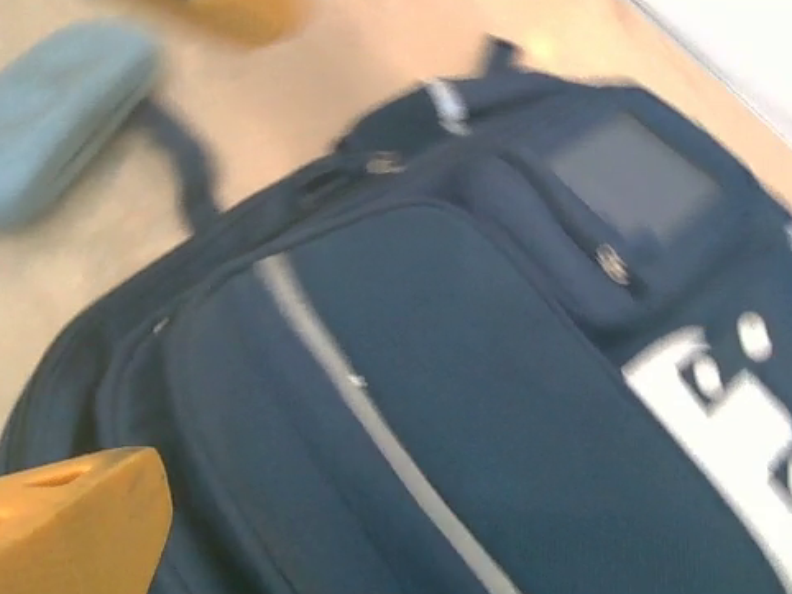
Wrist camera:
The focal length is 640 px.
Question: To centre the strap at column 196, row 176 in a zoomed-in view, which direction should the image itself be dragged, right or left?
Answer: right

Question: Would turning the camera left reduce the error in centring the strap at column 196, row 176?
Answer: yes

